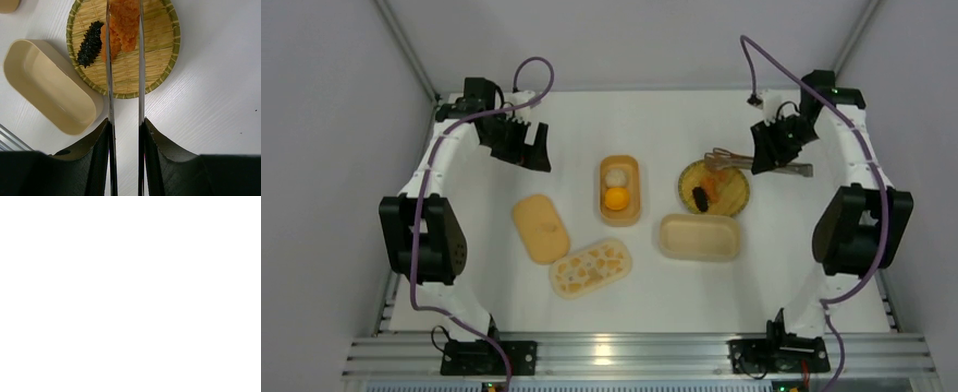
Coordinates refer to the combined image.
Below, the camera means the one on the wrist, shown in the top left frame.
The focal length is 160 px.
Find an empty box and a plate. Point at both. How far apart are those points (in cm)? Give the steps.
Empty box: pixel (49, 98), depth ~ 32.7 cm
Plate: pixel (163, 69), depth ~ 24.2 cm
Offset in the image plane ~ 22.1 cm
Depth offset = 32.7 - 24.2 = 8.5 cm
Straight-line distance = sqrt(offset in the image plane**2 + depth offset**2) = sqrt(22.1**2 + 8.5**2) = 23.7 cm
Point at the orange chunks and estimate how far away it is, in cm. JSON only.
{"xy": [124, 21], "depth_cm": 19.7}
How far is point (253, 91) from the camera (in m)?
0.240
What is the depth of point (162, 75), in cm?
24.3
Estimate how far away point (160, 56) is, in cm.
24.1
